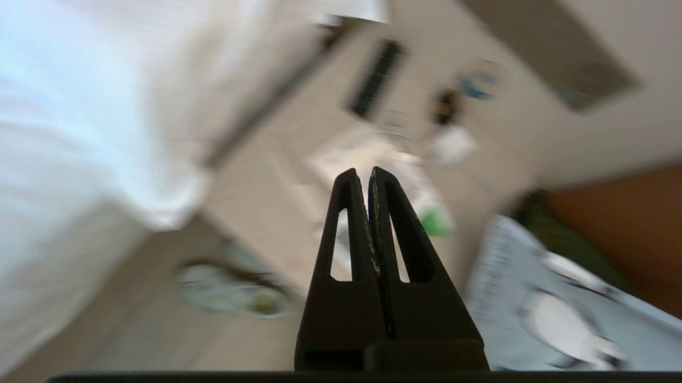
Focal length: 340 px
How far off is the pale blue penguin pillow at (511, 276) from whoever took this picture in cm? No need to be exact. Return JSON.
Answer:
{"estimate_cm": 50}
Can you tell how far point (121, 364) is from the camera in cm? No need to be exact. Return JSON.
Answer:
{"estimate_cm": 84}
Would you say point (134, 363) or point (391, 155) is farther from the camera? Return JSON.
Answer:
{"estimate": "point (134, 363)"}
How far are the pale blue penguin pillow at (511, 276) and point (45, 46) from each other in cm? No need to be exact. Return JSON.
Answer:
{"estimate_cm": 64}
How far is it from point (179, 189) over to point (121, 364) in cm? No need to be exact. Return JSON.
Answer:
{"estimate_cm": 71}
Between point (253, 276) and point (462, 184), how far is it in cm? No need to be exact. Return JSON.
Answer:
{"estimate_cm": 60}
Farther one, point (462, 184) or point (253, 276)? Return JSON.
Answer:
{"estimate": "point (253, 276)"}
